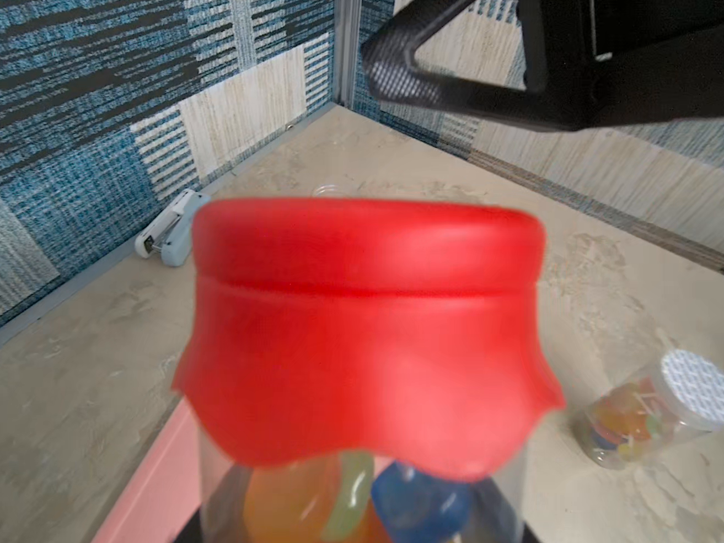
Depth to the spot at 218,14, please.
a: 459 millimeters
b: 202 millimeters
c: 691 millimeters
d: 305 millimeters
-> a
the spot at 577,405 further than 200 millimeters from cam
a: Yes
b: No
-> a
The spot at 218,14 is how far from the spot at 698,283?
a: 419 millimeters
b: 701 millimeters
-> b
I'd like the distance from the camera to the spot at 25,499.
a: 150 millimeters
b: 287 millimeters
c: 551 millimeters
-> b
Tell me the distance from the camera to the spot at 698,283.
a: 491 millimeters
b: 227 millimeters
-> a
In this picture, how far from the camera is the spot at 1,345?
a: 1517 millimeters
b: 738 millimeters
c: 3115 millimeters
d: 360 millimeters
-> d
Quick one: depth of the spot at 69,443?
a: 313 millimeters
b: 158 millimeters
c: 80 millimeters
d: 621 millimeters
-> a
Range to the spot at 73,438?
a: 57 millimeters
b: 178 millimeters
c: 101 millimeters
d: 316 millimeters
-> d
